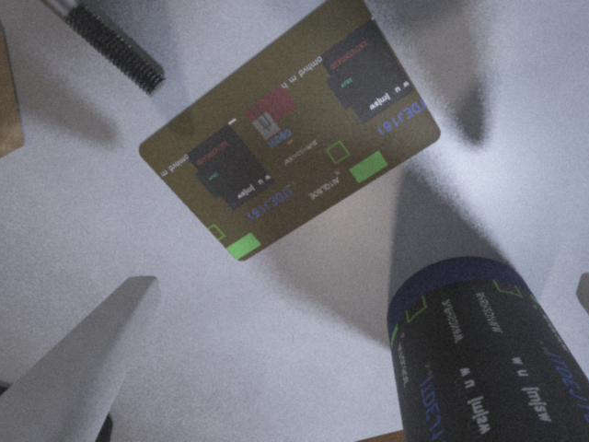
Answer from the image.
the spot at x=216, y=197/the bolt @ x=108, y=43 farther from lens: the spot at x=216, y=197
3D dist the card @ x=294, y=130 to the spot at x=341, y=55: 1 inch
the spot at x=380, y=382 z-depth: 8 inches
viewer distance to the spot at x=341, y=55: 5 inches
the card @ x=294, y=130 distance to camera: 6 inches
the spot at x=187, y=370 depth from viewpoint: 8 inches
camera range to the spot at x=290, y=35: 5 inches
